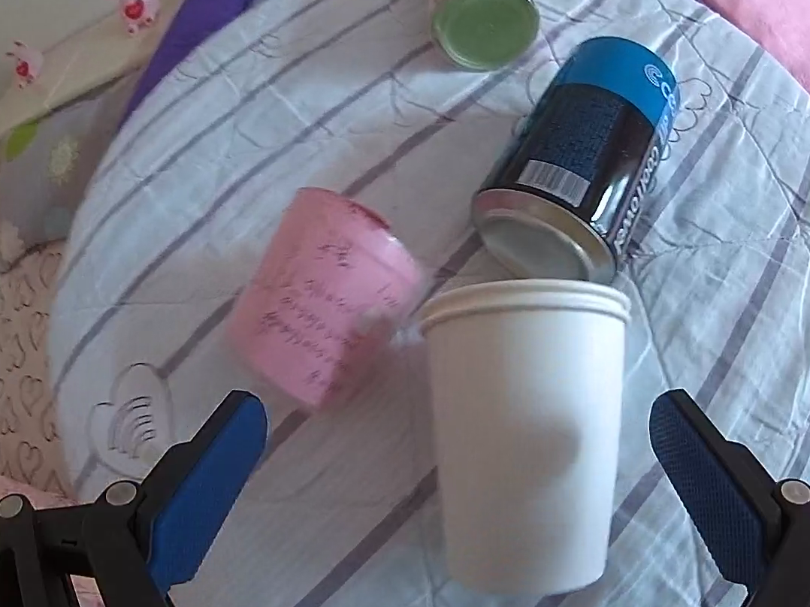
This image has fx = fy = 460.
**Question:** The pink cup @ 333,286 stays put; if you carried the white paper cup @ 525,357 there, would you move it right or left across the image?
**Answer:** Left.

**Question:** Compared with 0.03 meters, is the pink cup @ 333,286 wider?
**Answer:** Yes.

